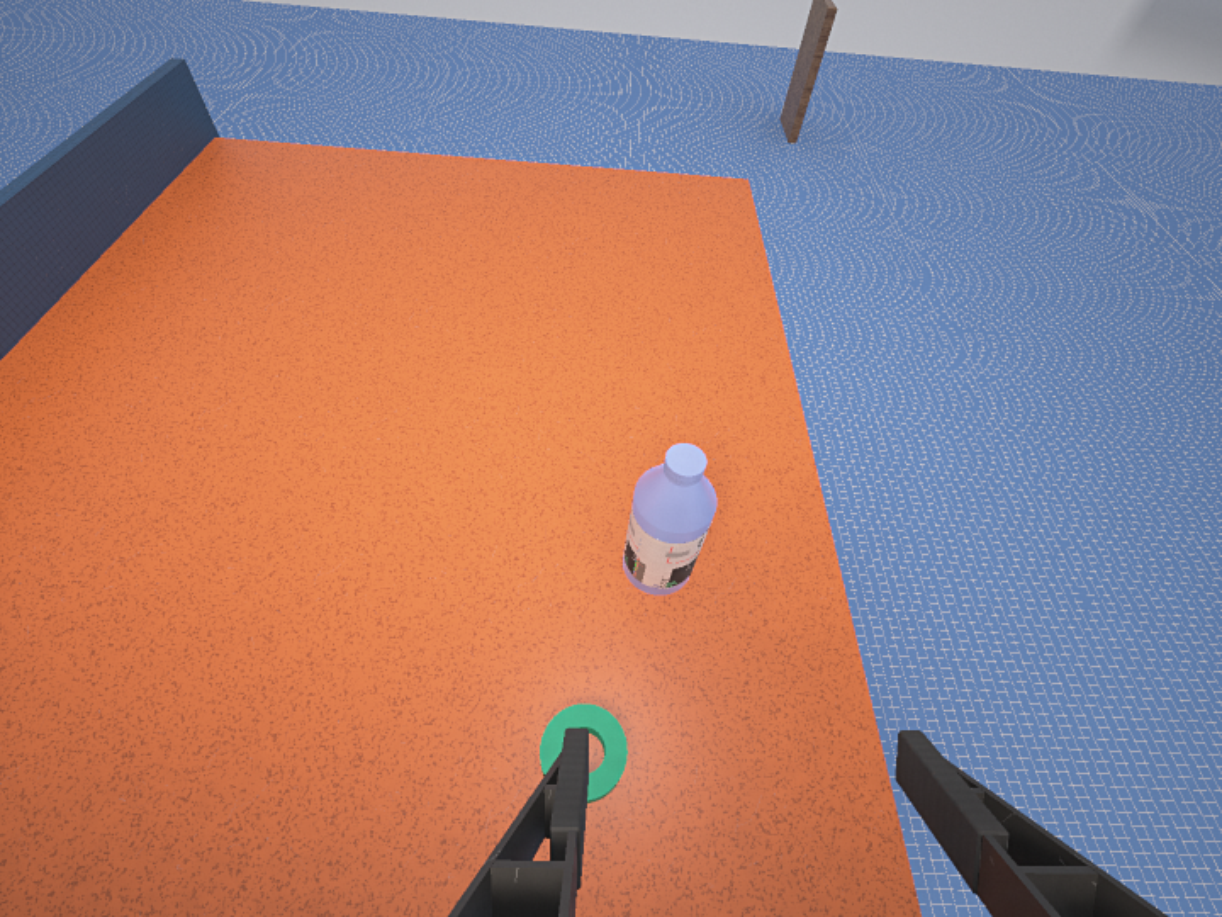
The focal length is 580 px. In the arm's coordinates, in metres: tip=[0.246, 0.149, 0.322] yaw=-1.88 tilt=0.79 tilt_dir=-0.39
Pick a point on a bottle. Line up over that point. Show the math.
Bottle: at (669, 522)
Spot straight below the gripper: (628, 845)
Offset right in the picture: about 0.022 m
Offset up in the picture: about 0.196 m
Picture right, in the arm's axes = (cos(yaw), sin(yaw)) = (cos(-1.88), sin(-1.88)) = (-0.304, -0.953)
Picture up, in the arm's axes = (-sin(yaw), cos(yaw)) = (0.953, -0.304)
Move = offset right * picture right + offset up * picture up = 0.022 * (-0.304, -0.953) + 0.196 * (0.953, -0.304) = (0.180, -0.081) m
Target = tip + move = (0.246, 0.149) + (0.180, -0.081) = (0.426, 0.068) m
Distance to move = sqrt(0.180^2 + (-0.081)^2) = 0.197 m
Lined up to begin with (within 0.02 m)? 0.197 >= 0.02, so no
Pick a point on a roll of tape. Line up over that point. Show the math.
Roll of tape: at (601, 731)
Spot straight below the gripper: (628, 845)
Offset right in the picture: about -0.022 m
Offset up in the picture: about 0.071 m
Picture right, in the arm's axes = (cos(yaw), sin(yaw)) = (cos(-1.88), sin(-1.88)) = (-0.304, -0.953)
Picture up, in the arm's axes = (-sin(yaw), cos(yaw)) = (0.953, -0.304)
Move = offset right * picture right + offset up * picture up = -0.022 * (-0.304, -0.953) + 0.071 * (0.953, -0.304) = (0.074, -0.001) m
Target = tip + move = (0.246, 0.149) + (0.074, -0.001) = (0.320, 0.148) m
Distance to move = sqrt(0.074^2 + (-0.001)^2) = 0.074 m
Lined up to begin with (within 0.02 m)? 0.074 >= 0.02, so no
